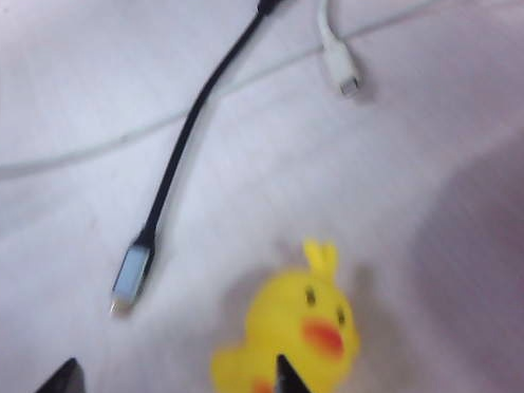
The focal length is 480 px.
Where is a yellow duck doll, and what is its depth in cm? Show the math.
Pixel: (299, 317)
Edge pixels: (251, 304), (347, 372)
Size in the image = √((347 − 251)² + (372 − 304)²) = 118 px
Real size ≈ 3.5 cm
Depth = focal length × real size ÷ size in the image = 480 × 3.5 ÷ 118 = 14.2 cm
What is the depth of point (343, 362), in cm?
14.7
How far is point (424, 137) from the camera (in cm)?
21.2
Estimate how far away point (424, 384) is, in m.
0.16
